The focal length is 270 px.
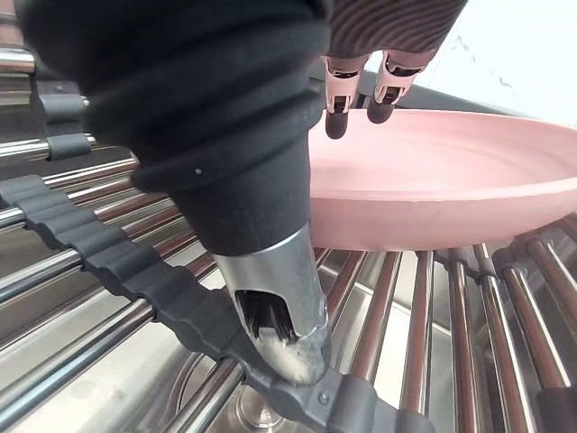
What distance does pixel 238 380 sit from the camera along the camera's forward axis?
8.3 cm

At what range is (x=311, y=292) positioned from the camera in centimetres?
6.8

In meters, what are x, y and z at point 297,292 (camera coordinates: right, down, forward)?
(0.004, 0.016, 0.065)

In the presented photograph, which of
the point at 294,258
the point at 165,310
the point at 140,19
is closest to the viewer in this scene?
the point at 140,19

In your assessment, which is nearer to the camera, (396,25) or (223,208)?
(223,208)

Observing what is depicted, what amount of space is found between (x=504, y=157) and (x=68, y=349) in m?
0.255

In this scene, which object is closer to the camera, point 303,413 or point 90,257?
point 303,413

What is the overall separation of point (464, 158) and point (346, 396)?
195 mm

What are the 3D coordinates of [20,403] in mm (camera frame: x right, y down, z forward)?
(-64, 43, 64)

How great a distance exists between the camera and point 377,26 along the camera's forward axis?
0.073 meters

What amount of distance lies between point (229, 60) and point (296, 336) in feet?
0.208

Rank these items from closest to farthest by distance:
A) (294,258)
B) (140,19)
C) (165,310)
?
(140,19), (294,258), (165,310)

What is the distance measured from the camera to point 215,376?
3.17 inches

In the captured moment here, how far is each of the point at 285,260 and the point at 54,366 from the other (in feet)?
0.257

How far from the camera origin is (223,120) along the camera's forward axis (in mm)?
44

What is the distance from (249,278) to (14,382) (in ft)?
0.227

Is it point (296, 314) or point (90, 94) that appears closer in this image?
point (90, 94)

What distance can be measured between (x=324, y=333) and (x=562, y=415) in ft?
0.210

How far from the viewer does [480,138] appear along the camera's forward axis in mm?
201

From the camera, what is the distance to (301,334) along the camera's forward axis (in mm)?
72

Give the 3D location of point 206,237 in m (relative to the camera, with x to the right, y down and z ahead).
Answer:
(-0.016, 0.002, 0.058)

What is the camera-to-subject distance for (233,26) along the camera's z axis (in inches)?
1.56

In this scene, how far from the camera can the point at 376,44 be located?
0.082 metres
